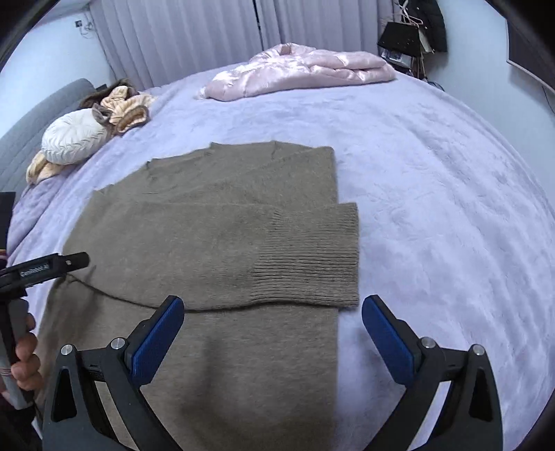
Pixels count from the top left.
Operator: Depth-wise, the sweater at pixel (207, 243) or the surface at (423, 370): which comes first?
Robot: The surface at (423, 370)
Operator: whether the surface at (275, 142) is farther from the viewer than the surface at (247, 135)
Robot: No
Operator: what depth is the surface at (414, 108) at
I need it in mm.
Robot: 316 mm
